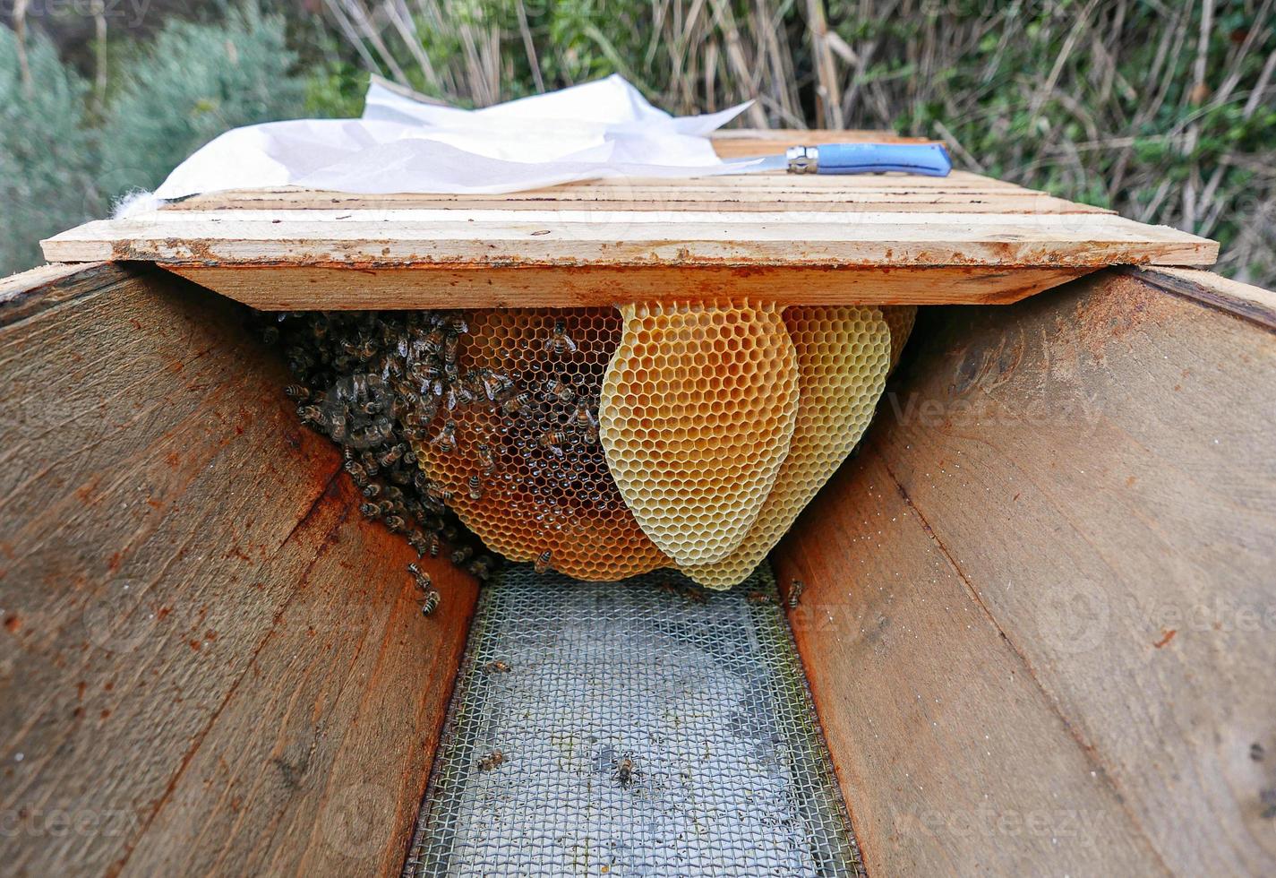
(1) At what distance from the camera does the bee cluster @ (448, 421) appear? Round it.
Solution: 42 cm.
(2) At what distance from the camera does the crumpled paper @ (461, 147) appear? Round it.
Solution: 46 cm.
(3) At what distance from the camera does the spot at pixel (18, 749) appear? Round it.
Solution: 23 cm.
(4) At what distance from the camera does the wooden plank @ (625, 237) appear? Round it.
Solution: 31 cm.
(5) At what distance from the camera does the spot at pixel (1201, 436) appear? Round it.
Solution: 28 cm.
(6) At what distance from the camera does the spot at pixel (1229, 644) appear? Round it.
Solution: 25 cm.
